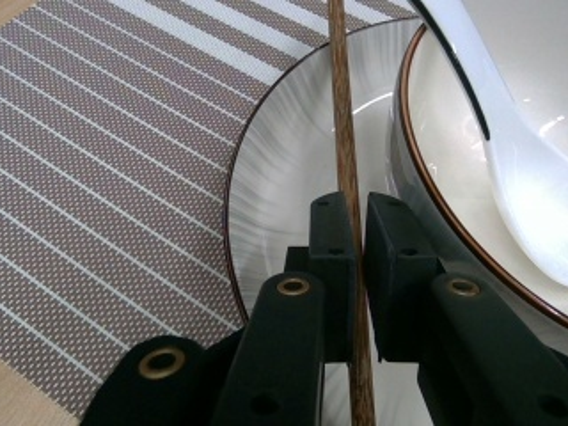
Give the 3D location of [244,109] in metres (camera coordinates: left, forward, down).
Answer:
(0.018, 0.182, -0.048)

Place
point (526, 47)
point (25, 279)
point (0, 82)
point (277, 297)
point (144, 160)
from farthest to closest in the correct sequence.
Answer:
point (0, 82) > point (144, 160) > point (25, 279) > point (526, 47) > point (277, 297)

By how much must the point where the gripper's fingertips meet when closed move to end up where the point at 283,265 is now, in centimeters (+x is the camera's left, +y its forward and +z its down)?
(2.0, 2.4, 1.1)

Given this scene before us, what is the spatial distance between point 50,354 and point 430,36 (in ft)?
0.521

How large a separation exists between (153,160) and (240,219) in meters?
0.065

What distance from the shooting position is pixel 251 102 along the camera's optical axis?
184mm

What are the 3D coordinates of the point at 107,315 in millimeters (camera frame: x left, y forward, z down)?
(63, 145, 37)

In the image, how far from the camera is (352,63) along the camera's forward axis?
162 mm

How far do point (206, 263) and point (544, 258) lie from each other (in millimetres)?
118

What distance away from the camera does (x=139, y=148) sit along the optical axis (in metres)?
0.175

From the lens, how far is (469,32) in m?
0.098

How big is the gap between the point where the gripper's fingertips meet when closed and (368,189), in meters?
0.047

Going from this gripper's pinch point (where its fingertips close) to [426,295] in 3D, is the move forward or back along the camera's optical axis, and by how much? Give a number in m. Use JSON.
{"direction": "back", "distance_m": 0.041}

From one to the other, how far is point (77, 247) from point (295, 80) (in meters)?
0.107

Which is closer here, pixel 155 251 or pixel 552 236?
pixel 552 236

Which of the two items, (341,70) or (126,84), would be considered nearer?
(341,70)

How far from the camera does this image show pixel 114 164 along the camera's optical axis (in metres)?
0.172

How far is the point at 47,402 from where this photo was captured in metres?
0.134

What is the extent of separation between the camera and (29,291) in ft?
0.492

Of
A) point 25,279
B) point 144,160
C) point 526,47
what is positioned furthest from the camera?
point 144,160

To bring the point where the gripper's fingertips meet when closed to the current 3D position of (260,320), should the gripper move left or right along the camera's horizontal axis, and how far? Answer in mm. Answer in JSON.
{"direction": "left", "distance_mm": 24}

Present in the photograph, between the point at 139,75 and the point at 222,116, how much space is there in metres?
0.048

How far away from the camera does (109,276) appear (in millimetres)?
151

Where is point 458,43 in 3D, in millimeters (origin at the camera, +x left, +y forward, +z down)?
(-46, 97, -45)

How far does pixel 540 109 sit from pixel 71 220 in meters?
0.179

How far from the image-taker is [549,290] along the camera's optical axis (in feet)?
0.394

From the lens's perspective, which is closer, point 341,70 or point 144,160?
point 341,70
